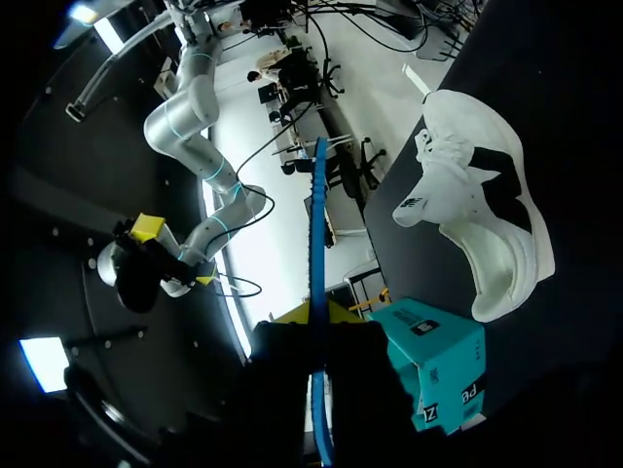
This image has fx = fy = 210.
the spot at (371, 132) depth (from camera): 214 centimetres
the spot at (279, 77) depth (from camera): 234 centimetres
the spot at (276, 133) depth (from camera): 344 centimetres
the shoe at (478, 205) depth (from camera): 15 centimetres
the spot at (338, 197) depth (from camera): 343 centimetres
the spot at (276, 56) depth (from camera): 249 centimetres
